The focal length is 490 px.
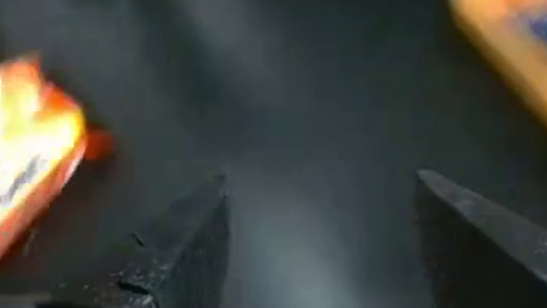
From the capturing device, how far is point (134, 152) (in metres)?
0.344

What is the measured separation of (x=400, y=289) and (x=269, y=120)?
12.8cm

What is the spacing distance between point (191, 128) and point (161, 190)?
4.5 centimetres

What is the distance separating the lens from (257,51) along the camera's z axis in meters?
0.333

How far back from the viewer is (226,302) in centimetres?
30.1

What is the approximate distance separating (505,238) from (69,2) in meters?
0.404

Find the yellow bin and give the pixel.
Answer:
(516, 12)

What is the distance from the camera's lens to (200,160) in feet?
1.074

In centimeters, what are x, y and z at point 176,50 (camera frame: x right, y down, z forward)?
(-7.0, -7.5, 35.4)

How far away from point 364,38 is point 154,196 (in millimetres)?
173

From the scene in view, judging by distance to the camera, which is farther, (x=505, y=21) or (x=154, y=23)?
(x=154, y=23)

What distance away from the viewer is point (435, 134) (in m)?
0.285

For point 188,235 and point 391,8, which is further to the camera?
point 391,8

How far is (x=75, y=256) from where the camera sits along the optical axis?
1.115 ft

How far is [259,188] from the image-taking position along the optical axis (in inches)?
12.23

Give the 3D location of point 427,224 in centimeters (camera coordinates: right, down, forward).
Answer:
(3.1, 1.4, 9.8)

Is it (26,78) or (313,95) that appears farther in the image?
(26,78)

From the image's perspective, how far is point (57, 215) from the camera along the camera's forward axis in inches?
13.84
